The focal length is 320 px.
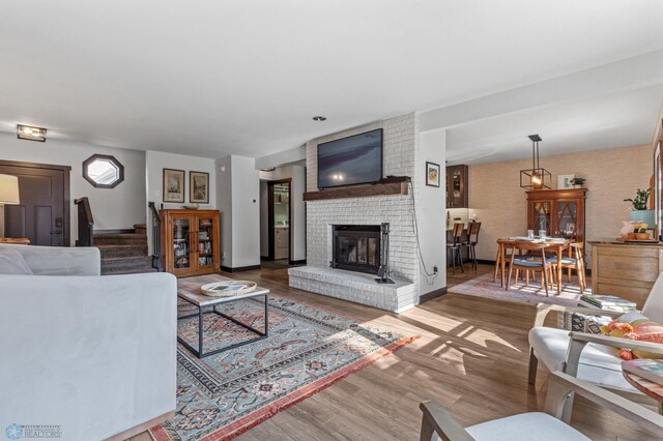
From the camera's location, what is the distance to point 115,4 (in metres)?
1.92

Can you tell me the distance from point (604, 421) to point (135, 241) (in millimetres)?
6538

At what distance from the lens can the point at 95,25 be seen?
212cm

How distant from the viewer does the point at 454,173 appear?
24.7ft

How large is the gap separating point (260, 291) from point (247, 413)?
1.15 metres

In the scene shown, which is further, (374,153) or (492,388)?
(374,153)

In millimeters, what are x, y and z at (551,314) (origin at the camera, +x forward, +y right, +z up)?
(3572, 2459, -1047)

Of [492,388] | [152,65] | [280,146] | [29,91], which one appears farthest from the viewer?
[280,146]

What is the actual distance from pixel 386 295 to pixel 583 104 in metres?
3.14

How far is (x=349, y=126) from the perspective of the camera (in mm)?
4488

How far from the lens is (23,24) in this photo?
2096 mm

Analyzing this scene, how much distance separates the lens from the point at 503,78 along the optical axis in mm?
2914

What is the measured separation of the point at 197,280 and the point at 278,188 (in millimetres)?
4947

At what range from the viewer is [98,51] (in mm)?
2432

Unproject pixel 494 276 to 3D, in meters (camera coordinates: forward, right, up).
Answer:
(5.40, 2.76, -0.95)

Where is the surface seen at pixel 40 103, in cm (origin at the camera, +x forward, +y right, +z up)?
(349, -317, 128)

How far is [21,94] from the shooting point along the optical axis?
3.25m

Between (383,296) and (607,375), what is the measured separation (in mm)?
2373

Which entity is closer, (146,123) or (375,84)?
(375,84)

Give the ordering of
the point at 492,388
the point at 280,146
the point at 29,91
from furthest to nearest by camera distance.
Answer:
the point at 280,146, the point at 29,91, the point at 492,388

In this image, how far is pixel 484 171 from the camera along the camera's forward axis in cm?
740

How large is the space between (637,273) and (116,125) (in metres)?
6.30

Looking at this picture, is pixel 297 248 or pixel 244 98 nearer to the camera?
pixel 244 98
